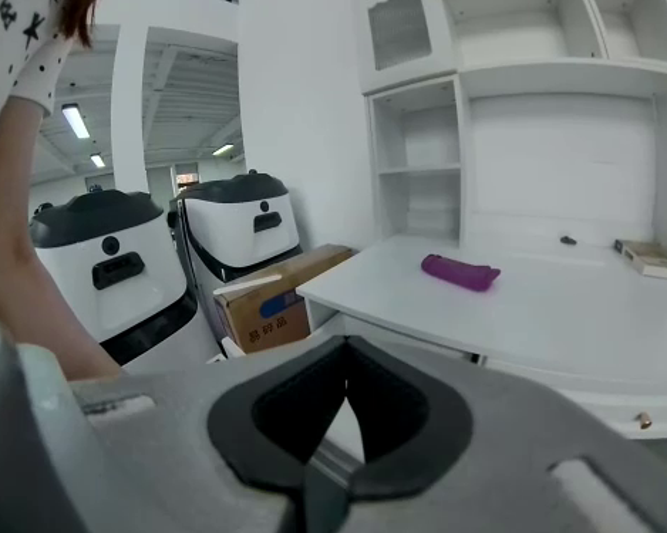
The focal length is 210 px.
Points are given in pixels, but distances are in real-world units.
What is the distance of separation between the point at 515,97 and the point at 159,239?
4.228 ft

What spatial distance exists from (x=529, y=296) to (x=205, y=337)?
1048 mm

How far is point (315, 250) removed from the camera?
3.398 feet

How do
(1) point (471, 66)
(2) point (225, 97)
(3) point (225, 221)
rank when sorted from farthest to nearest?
(2) point (225, 97) > (3) point (225, 221) > (1) point (471, 66)

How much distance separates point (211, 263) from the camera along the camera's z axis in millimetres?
912

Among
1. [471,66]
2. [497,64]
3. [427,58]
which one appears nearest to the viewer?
[497,64]

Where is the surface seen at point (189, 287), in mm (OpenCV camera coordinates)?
(-580, 102, 802)

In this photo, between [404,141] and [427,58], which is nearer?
[427,58]

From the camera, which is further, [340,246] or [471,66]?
[340,246]

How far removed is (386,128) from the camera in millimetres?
611

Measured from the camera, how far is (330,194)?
108.0 centimetres

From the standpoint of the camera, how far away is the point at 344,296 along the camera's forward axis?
0.445 meters

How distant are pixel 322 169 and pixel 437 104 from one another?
25.93 inches

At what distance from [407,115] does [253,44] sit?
1464 mm

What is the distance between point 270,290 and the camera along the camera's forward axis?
0.737 metres

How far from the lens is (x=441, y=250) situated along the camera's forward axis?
58.2cm

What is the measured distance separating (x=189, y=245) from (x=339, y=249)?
72.9 cm

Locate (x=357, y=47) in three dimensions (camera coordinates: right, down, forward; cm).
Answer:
(6.6, -68.3, 46.4)

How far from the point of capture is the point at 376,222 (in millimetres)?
698

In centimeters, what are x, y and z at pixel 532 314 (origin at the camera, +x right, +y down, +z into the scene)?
(33.3, 9.7, 28.5)

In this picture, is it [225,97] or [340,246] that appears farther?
[225,97]

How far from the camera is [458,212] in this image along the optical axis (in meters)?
0.706

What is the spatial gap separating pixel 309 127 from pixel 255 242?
2.239 ft
